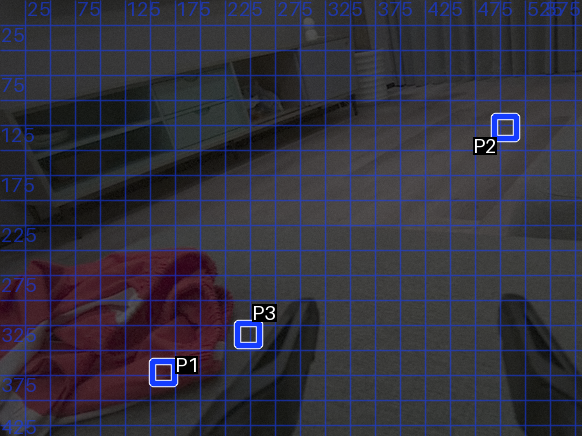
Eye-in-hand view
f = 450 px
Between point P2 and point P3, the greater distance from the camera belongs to point P2.
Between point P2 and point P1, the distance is 212 centimeters.
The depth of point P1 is 25 centimeters.
